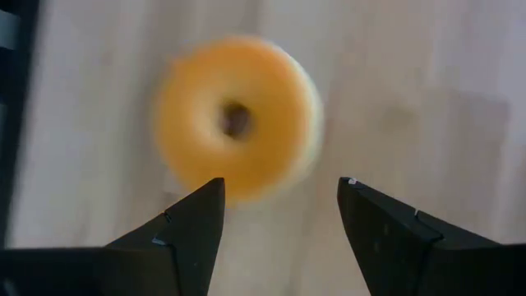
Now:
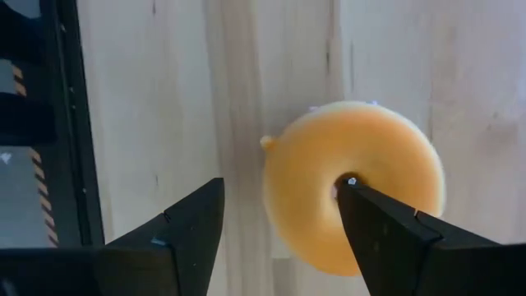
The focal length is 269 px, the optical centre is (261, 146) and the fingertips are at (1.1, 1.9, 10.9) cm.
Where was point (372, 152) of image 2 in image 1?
[256, 85]
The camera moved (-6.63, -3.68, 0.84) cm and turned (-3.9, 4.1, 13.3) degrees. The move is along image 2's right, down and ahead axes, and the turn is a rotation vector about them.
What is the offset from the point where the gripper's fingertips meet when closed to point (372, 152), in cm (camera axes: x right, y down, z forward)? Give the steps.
Match in image 1: (256, 85)
Lens distortion: small
Corrected for the turn = (256, 85) rotated by (3.9, -4.1, -13.3) degrees = (220, 70)
Parallax in x = 220 - 372 = -152 px
Pixels from centre = 220 - 261 = -41 px
Depth = (focal length * move right - pixels from centre * move ahead) / parallax = (269 * (-6.63) - (-41) * 0.84) / (-152) = (-1783.47 - (-34.44)) / (-152) = -1749.03 / (-152) = 11.5 cm
Right of the camera = (x - centre x) * depth / focal length = (372 - 261) * 11.5 / 269 = 4.7 cm
Down from the camera = (y - centre y) * depth / focal length = (152 - 146) * 11.5 / 269 = 0.3 cm
From the fingertips = (right, down, depth) - fingertips = (4.7, 0.3, 11.5) - (1.1, 1.9, 10.9) = (3.6, -1.6, 0.6) cm
Between the fingers? maybe
